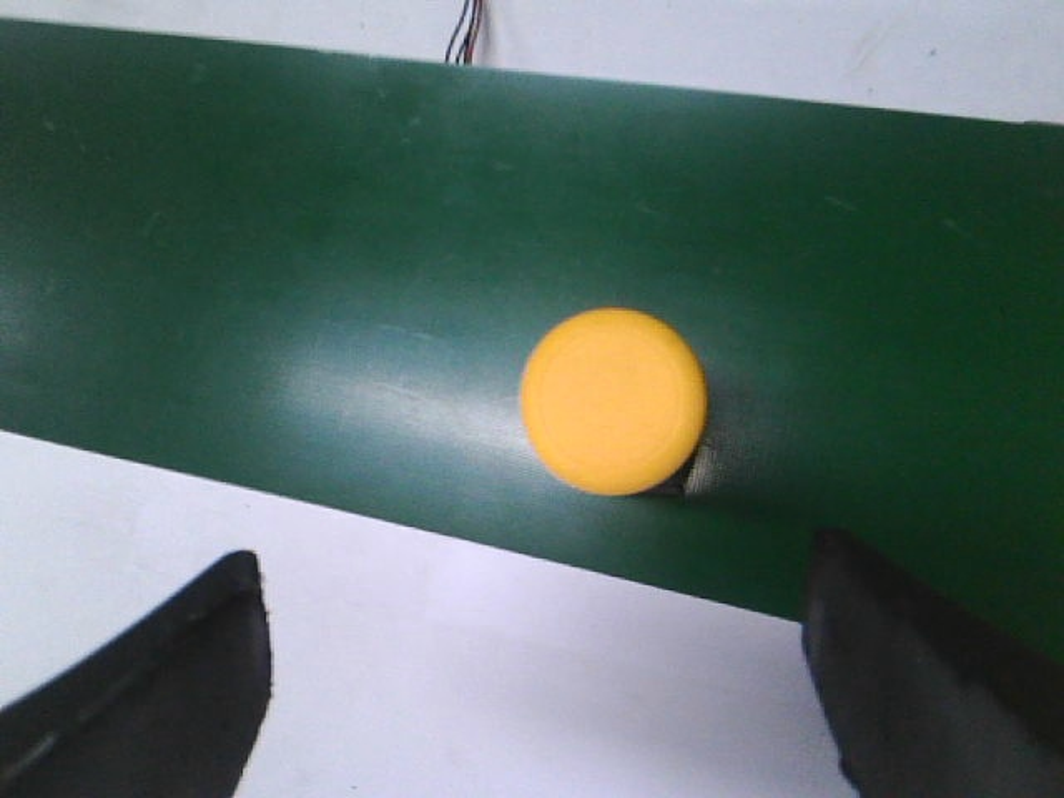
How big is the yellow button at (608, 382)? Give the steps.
Real size ≈ 3.5 cm
Opposite edges: (585, 312), (644, 489)
Apparent size = √((644 − 585)² + (489 − 312)²) = 187 px
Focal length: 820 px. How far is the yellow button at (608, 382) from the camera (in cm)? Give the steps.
Depth = focal length × real size ÷ apparent size = 820 × 3.5 ÷ 187 = 15.3 cm
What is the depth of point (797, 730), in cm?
27.8
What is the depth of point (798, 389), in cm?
22.9
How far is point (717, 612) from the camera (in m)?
0.29
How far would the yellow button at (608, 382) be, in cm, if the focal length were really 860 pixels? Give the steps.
Depth = focal length × real size ÷ apparent size = 860 × 3.5 ÷ 187 = 16.1 cm
